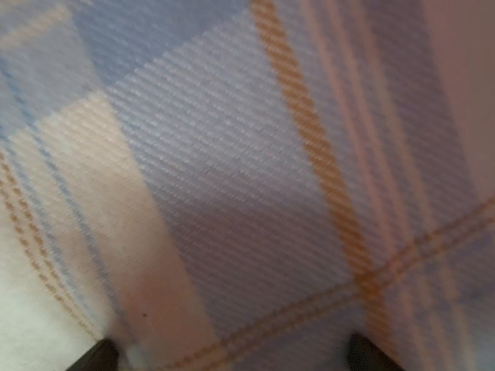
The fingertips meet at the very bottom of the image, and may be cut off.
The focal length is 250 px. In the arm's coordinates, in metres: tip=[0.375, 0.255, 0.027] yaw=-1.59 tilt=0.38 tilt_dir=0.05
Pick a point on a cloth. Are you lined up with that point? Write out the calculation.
Cloth: at (215, 182)
Where the gripper would land: (231, 333)
Offset right in the picture ≈ -0.007 m
Offset up in the picture ≈ 0.062 m
Picture right, in the arm's axes = (cos(yaw), sin(yaw)) = (cos(-1.59), sin(-1.59)) = (-0.019, -1.000)
Picture up, in the arm's axes = (-sin(yaw), cos(yaw)) = (1.000, -0.019)
Move = offset right * picture right + offset up * picture up = -0.007 * (-0.019, -1.000) + 0.062 * (1.000, -0.019) = (0.062, 0.006) m
New position = tip + move = (0.375, 0.255) + (0.062, 0.006) = (0.437, 0.261) m
Distance to move = sqrt(0.062^2 + 0.006^2) = 0.062 m
Lined up (within 0.02 m)? 0.062 >= 0.02, so no
